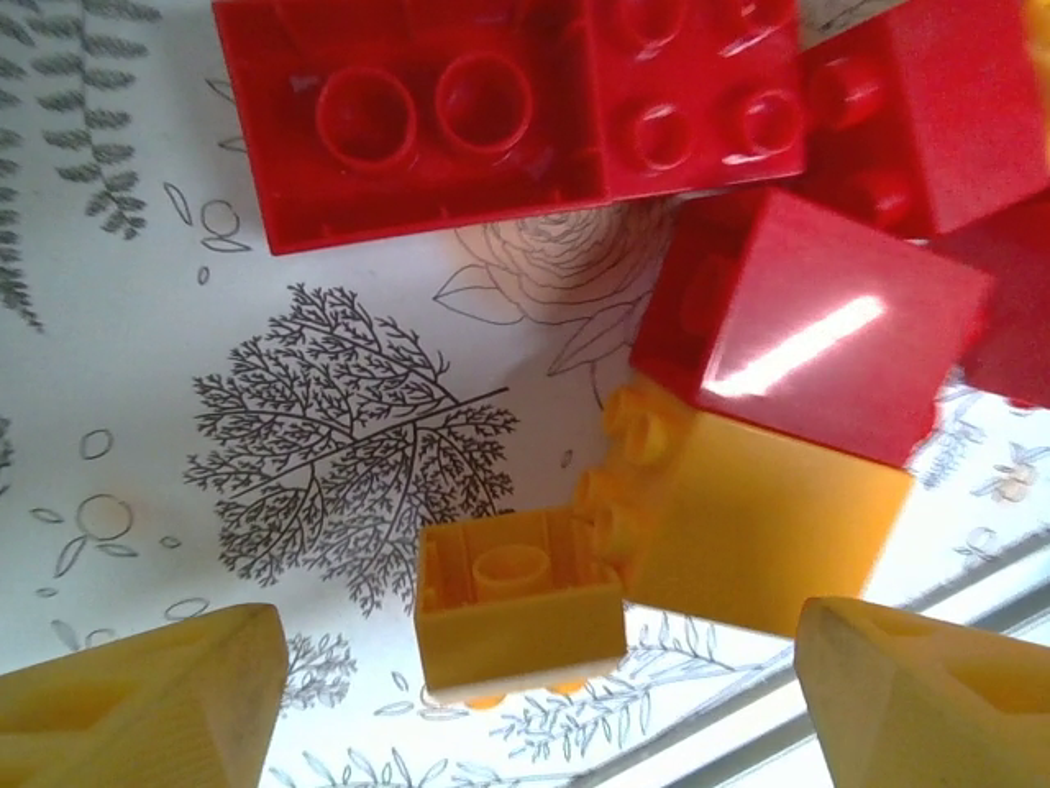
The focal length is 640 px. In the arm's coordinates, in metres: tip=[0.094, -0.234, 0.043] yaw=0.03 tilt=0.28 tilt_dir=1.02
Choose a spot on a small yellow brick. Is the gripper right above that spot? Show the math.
Small yellow brick: pixel (517, 600)
Going straight down, the gripper lands at: (541, 623)
Offset right in the picture: about -0.004 m
Offset up in the picture: about 0.003 m
Picture right, in the arm's axes = (cos(yaw), sin(yaw)) = (cos(0.03), sin(0.03)) = (1.000, 0.030)
Picture up, in the arm's axes = (-sin(yaw), cos(yaw)) = (-0.030, 1.000)
Move = offset right * picture right + offset up * picture up = -0.004 * (1.000, 0.030) + 0.003 * (-0.030, 1.000) = (-0.004, 0.003) m
New position = tip + move = (0.094, -0.234) + (-0.004, 0.003) = (0.090, -0.231) m
Distance to move = sqrt((-0.004)^2 + 0.003^2) = 0.005 m
Lined up (within 0.02 m)? 0.005 < 0.02, so yes
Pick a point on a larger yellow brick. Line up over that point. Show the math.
Larger yellow brick: pixel (771, 534)
Going straight down, the gripper lands at: (541, 623)
Offset right in the picture: about 0.035 m
Offset up in the picture: about 0.011 m
Picture right, in the arm's axes = (cos(yaw), sin(yaw)) = (cos(0.03), sin(0.03)) = (1.000, 0.030)
Picture up, in the arm's axes = (-sin(yaw), cos(yaw)) = (-0.030, 1.000)
Move = offset right * picture right + offset up * picture up = 0.035 * (1.000, 0.030) + 0.011 * (-0.030, 1.000) = (0.035, 0.012) m
New position = tip + move = (0.094, -0.234) + (0.035, 0.012) = (0.129, -0.222) m
Distance to move = sqrt(0.035^2 + 0.012^2) = 0.037 m
Lined up before moving (within 0.02 m)? 0.037 >= 0.02, so no
